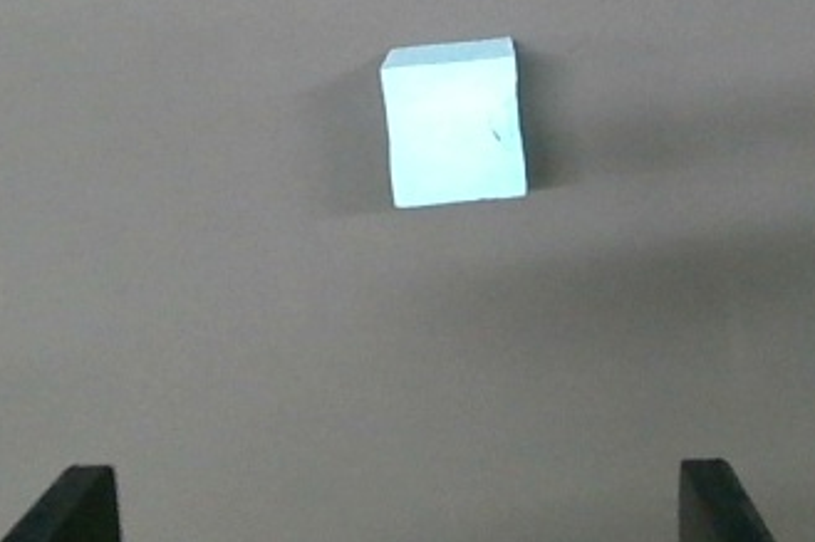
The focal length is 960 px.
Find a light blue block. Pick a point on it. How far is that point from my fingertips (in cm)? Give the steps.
Where the fingertips would meet: at (403, 524), depth ≈ 16.4 cm
Light blue block: at (452, 115), depth ≈ 40.7 cm
Forward = object depth - fingertip depth = 40.7 - 16.4 = 24.3 cm
Right of the fingertips ≈ 0.5 cm
Down from the fingertips ≈ -8.2 cm
Total distance = √(forward² + right² + down²) = √(24.3² + 0.5² + (-8.2)²) = 25.7 cm
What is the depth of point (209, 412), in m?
0.508
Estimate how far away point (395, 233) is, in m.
0.483
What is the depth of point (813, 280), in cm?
48.3
